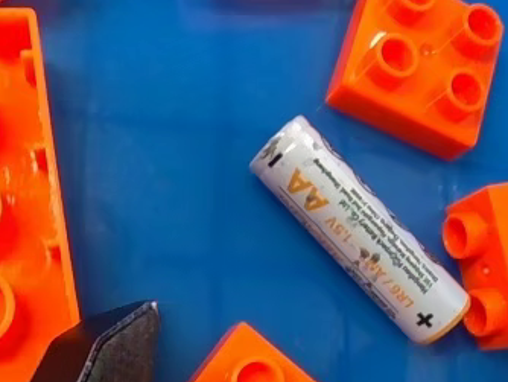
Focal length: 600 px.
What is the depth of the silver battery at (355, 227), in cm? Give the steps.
True size ≈ 4.7 cm
Edges: (273, 139), (450, 327)
Size in pixels = √((450 − 273)² + (327 − 139)²) = 258 px
Depth = focal length × true size / size in pixels = 600 × 4.7 / 258 = 10.9 cm
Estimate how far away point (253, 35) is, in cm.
12.3
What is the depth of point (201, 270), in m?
0.113
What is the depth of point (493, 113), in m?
0.136
